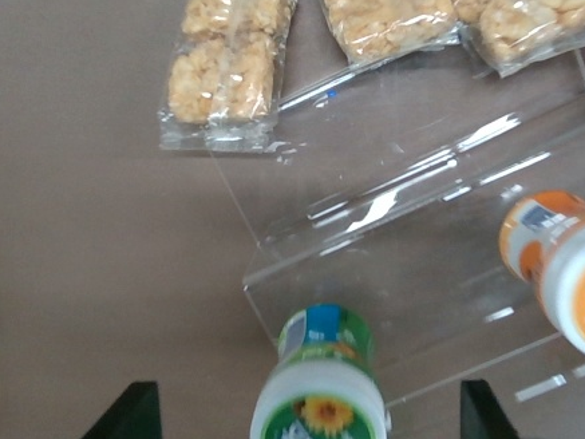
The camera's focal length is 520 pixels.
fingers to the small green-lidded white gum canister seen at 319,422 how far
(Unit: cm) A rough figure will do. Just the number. 5
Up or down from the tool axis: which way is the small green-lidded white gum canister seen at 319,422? down
